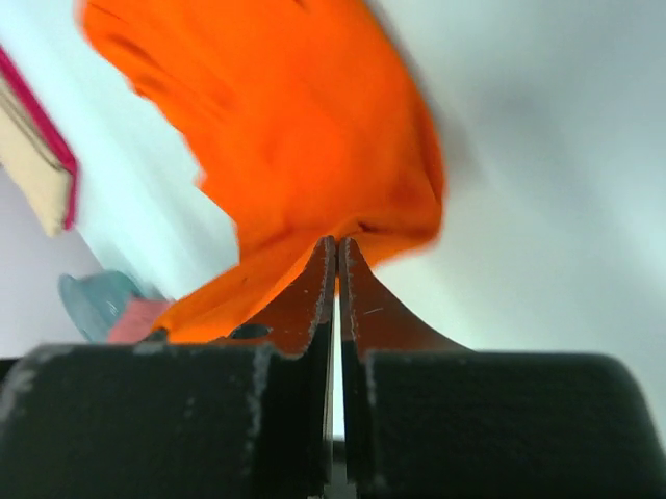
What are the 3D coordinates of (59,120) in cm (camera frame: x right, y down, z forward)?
(-34.7, -16.4, 50.2)

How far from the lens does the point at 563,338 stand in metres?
0.19

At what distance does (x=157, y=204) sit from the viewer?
1.415 ft

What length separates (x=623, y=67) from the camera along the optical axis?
13.5cm

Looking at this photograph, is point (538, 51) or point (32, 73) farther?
point (32, 73)

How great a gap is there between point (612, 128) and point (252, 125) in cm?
20.4

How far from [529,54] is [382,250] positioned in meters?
0.12

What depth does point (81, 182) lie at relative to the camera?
563 mm

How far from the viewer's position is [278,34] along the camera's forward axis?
22.0 centimetres

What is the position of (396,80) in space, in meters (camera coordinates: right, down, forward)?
(0.028, -0.081, 0.192)

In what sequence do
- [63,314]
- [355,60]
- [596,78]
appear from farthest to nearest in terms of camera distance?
[63,314] > [355,60] > [596,78]

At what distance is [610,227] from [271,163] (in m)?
0.20

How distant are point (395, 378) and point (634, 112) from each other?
0.504 ft

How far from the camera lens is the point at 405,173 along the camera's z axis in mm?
213

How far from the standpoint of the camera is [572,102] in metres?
0.15

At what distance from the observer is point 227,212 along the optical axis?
1.091 feet

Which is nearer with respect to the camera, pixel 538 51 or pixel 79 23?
pixel 538 51

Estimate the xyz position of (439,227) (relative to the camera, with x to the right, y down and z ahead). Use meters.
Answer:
(0.052, -0.012, 0.209)

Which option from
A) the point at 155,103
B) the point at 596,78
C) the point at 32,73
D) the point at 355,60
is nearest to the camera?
the point at 596,78

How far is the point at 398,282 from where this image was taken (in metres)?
0.24

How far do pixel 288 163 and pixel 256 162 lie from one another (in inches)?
1.25

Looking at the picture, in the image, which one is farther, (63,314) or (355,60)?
(63,314)

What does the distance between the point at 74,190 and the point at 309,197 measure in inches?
19.61
